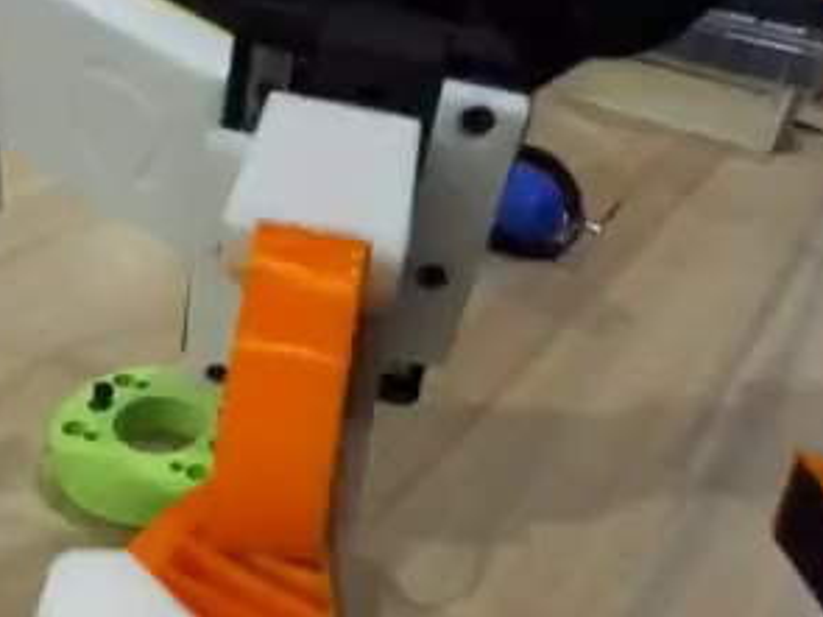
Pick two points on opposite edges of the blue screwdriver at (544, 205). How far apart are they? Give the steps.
Real span ≈ 6.2 cm
Edge pixels: (528, 259), (559, 160)
Span in pixels = √((559 - 528)² + (259 - 160)²) = 104 px
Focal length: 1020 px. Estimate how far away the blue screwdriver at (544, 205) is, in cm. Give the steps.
Distance = focal length · real span / span in pixels = 1020 · 6.2 / 104 = 60.8 cm
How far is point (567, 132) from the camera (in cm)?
79.0
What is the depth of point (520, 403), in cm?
49.7
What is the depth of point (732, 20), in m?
0.752
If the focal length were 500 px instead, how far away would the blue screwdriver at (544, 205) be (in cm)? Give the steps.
Distance = focal length · real span / span in pixels = 500 · 6.2 / 104 = 29.8 cm
